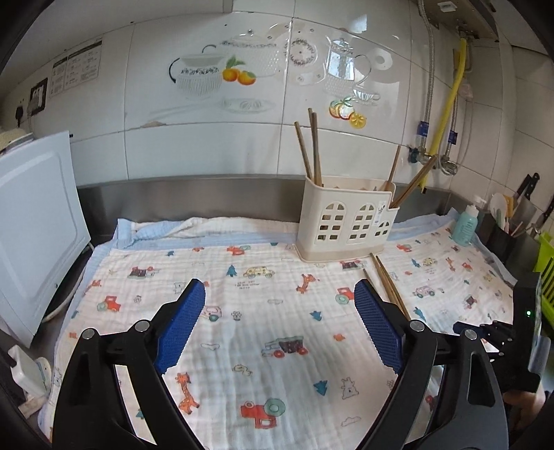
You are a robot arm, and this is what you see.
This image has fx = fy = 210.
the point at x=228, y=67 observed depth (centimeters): 31.6
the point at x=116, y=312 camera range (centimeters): 21.7
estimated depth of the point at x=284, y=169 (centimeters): 44.8
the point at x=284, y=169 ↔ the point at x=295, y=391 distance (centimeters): 40.2
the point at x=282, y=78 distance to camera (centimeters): 35.0
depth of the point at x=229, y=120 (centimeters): 37.2
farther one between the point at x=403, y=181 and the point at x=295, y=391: point at x=403, y=181
